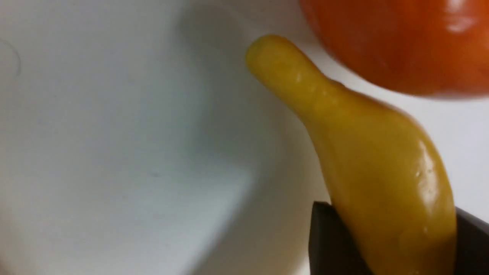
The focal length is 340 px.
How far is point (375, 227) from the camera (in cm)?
8.7
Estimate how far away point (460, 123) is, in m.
0.138
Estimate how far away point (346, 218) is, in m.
0.093
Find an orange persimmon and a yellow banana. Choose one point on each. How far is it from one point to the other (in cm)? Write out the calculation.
Orange persimmon: at (400, 42), depth ≈ 7.6 cm
Yellow banana: at (367, 153), depth ≈ 8.6 cm
Gap across the image ≈ 2.5 cm
Depth gap = 8.6 - 7.6 = 1.0 cm
Distance = sqrt(gap across the image^2 + depth gap^2) = sqrt(2.5^2 + 1.0^2) = 2.7 cm
